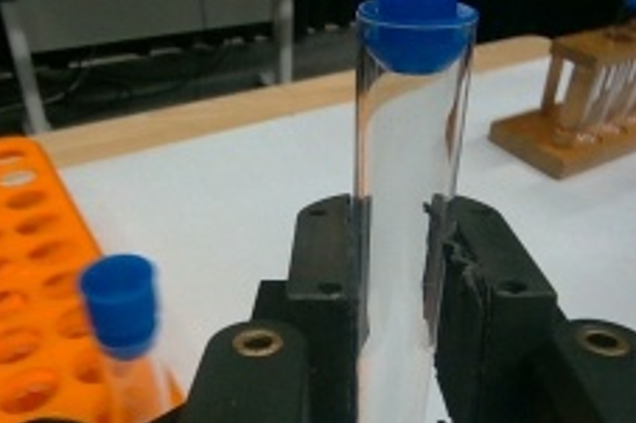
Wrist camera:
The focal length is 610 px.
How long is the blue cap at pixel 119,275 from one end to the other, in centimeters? 2.2 cm.
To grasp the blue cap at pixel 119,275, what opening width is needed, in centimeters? 1.3 cm.
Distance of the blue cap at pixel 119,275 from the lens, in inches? 5.1 in.
